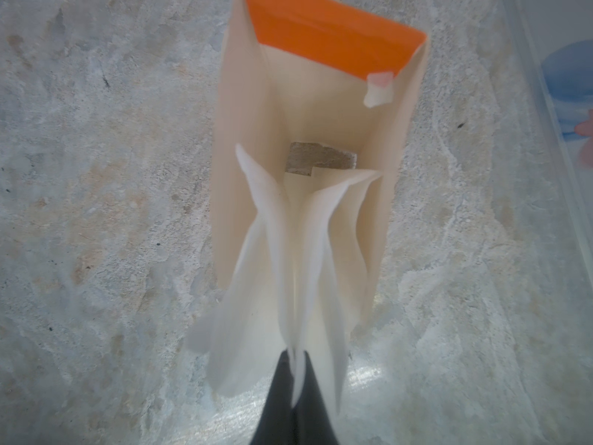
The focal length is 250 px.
(1) Checking: how far is the orange filter box at (327, 42) from my camera right now?
Solution: approx. 2.9 in
(2) So how far is pixel (466, 210) from the orange filter box at (327, 42)?
Solution: approx. 7.0 in
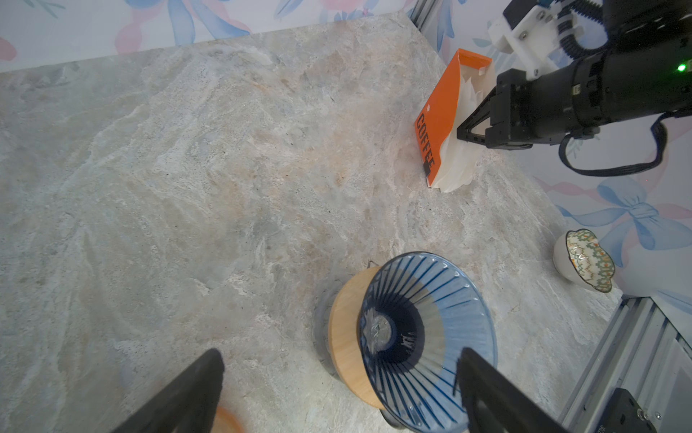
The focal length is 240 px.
(3) Checking: how far is the orange holder at (436, 120) from my camera right now?
Solution: approx. 15.0 in
(4) So how far is pixel (298, 154) from the orange holder at (436, 120)?
Solution: approx. 8.7 in
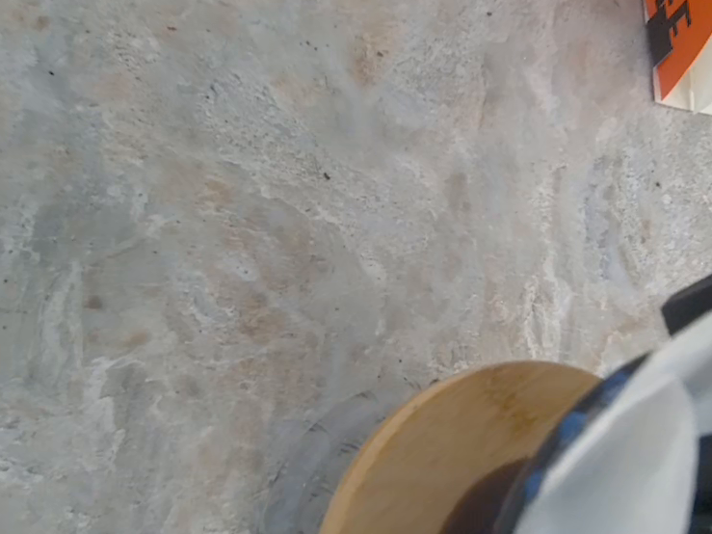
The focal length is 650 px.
(5) Checking: how far is pixel (284, 111) from my camera right now?
Solution: approx. 10.2 in
(6) So how far is pixel (266, 366) from pixel (284, 111)?
Solution: approx. 3.7 in
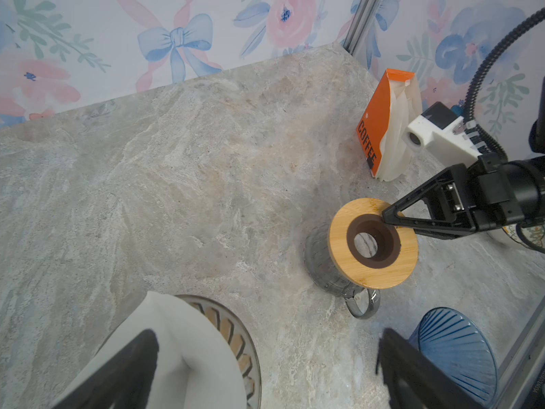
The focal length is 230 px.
(7) Checking: how far is pixel (382, 191) from my camera right now?
Solution: approx. 18.0 in
(8) So how far is pixel (466, 87) from pixel (312, 189)?
Solution: approx. 17.5 in
